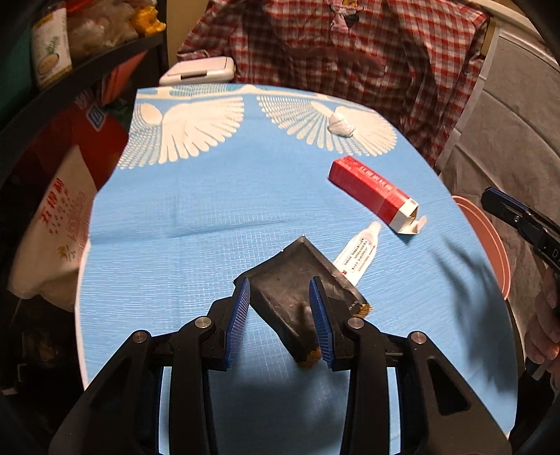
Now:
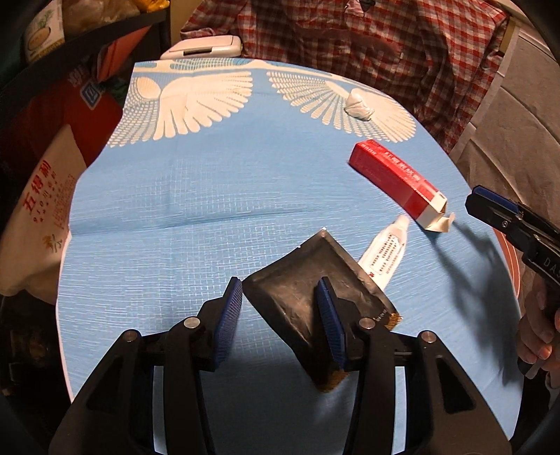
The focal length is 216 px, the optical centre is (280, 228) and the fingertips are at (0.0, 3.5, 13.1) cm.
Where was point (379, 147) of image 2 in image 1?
[354, 163]
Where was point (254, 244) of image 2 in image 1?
[245, 249]
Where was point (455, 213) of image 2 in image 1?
[428, 216]
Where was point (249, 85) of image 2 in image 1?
[240, 111]
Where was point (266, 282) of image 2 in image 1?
[255, 279]
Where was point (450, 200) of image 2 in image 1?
[426, 204]
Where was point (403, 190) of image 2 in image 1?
[376, 199]
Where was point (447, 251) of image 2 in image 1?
[419, 251]
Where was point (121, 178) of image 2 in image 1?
[134, 197]
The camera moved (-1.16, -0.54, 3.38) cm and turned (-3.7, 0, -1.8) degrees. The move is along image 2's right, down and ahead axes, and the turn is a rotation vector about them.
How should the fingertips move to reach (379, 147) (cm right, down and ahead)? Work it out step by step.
Same point in image 1: (354, 163)
Lens distortion: too large to triangulate
Depth ≈ 19.2 cm
Right of the camera ≈ 10.1 cm
Down from the camera ≈ -8.1 cm
From the fingertips = (right, down, depth) - fingertips = (10.1, -8.1, 19.2) - (0.0, 3.5, 13.1) = (10.1, -11.6, 6.1) cm
Between the fingers? no
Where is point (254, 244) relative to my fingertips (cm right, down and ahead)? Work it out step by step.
Same point in image 1: (245, 249)
Lens distortion: small
With the camera's turn undone = (245, 249) rotated by (3.7, 0, 1.8) degrees = (245, 234)
Disparity in y = 234 - 244 = -10 px
Pixels from centre = 234 - 228 = 6 px
Depth = (focal length · move down - pixels from centre · move ahead) / disparity = (216 · (-0.54) - 6 · 3.38) / (-10) = (-116.64 - 20.28) / (-10) = -136.92 / (-10) = 13.7 cm
Right of the camera = (x - centre x) · depth / focal length = (254 - 280) · 13.7 / 216 = -1.6 cm
Down from the camera = (y - centre y) · depth / focal length = (244 - 228) · 13.7 / 216 = 1.0 cm
From the fingertips = (right, down, depth) - fingertips = (-1.6, 1.0, 13.7) - (0.0, 3.5, 13.1) = (-1.6, -2.5, 0.6) cm
Between the fingers? no
